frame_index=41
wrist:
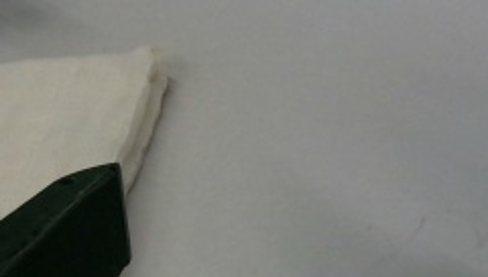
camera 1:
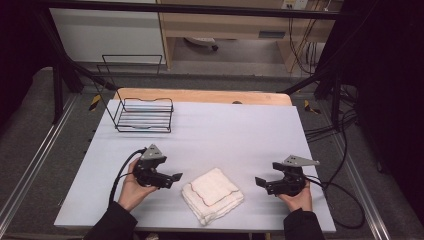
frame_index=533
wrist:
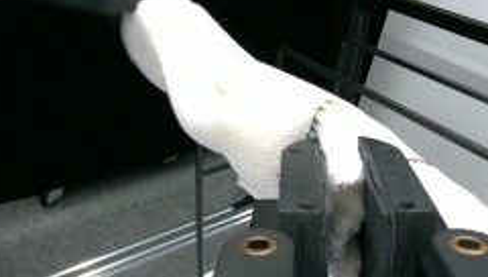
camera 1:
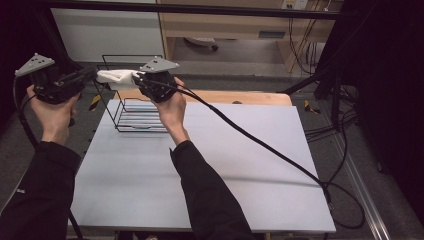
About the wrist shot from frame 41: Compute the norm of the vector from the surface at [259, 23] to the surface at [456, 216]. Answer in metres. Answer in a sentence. Measured point to point, the surface at [259, 23] and the surface at [456, 216] are 0.146 m apart.
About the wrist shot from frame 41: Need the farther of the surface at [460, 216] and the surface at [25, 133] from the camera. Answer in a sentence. Of the surface at [460, 216] and the surface at [25, 133], the one sitting further away is the surface at [25, 133].
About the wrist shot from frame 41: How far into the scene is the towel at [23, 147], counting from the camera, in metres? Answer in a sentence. The camera depth at the towel at [23, 147] is 0.202 m.
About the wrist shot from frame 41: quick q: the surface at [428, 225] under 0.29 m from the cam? Yes
